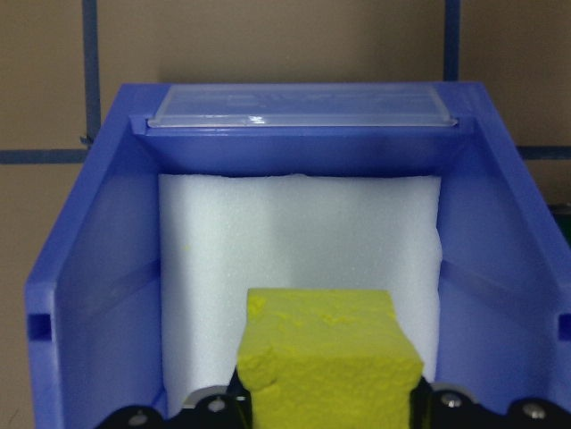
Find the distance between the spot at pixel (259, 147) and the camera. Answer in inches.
9 in
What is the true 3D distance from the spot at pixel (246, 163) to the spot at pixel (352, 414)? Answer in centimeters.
15 cm
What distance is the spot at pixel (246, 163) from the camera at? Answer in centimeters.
24 cm
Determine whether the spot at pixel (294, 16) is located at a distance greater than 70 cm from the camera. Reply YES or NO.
NO
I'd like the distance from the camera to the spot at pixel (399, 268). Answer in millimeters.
256 mm
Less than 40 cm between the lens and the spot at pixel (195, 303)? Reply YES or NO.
YES
